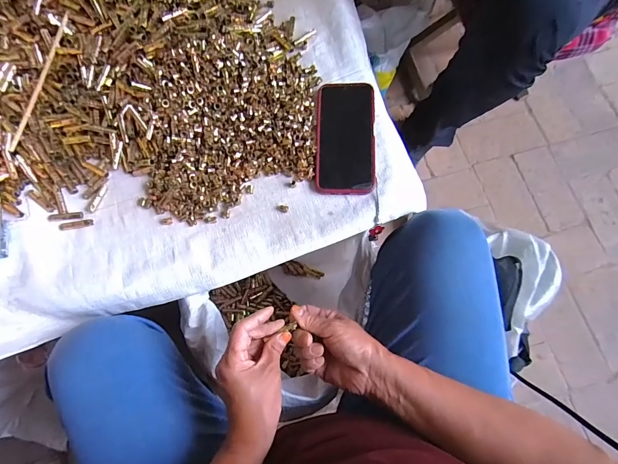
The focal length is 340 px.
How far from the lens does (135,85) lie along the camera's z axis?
45.6cm

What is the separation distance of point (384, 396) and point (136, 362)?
0.280m

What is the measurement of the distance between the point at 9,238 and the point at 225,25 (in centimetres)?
40.4

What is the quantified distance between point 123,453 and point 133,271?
0.202 m

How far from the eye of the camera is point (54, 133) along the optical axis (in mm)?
462

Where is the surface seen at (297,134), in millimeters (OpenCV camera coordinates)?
(-16, -134, 471)

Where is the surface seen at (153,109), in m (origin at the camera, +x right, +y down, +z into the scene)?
(-0.210, -0.165, 0.455)

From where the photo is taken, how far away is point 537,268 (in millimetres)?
730

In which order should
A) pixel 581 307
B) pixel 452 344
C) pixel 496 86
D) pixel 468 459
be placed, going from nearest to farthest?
1. pixel 468 459
2. pixel 452 344
3. pixel 496 86
4. pixel 581 307

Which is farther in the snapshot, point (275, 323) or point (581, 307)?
point (581, 307)

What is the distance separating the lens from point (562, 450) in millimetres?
306

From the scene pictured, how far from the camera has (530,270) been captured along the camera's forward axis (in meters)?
0.732

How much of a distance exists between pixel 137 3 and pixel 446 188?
0.774 metres

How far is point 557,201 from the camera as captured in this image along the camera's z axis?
0.910m

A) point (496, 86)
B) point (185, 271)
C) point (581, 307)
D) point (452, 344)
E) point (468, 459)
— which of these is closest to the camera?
point (468, 459)

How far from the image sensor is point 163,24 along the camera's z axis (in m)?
0.451

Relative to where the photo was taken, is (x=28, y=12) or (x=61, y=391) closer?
(x=61, y=391)

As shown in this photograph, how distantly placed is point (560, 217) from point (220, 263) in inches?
35.16

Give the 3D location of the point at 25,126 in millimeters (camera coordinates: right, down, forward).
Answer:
(-376, -139, 440)

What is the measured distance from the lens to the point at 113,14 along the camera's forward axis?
46.3 cm

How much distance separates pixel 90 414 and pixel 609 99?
4.244 feet

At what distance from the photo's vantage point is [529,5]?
0.425 metres

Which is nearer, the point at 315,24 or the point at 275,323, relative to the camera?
the point at 275,323
